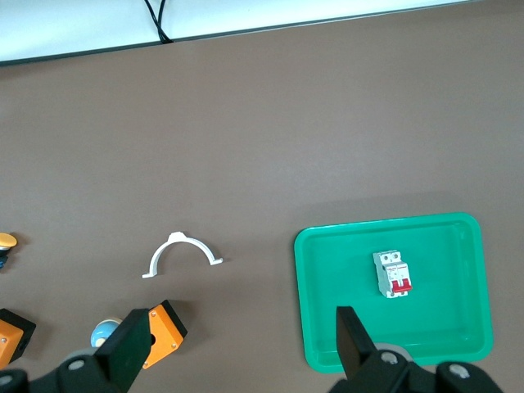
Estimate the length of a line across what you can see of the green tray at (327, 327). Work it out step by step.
Actual size ≈ 33.4 cm
Opposite edges: (299, 303), (487, 284)
Apparent size = sqrt((487 - 299)^2 + (303 - 284)^2) = 189 px
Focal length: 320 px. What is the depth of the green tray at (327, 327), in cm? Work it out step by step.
Distance = focal length * actual size / apparent size = 320 * 33.4 / 189 = 56.6 cm
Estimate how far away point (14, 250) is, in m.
0.610
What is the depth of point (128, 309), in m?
0.602
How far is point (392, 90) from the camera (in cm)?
59.0
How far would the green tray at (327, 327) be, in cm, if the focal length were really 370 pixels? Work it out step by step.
Distance = focal length * actual size / apparent size = 370 * 33.4 / 189 = 65.4 cm
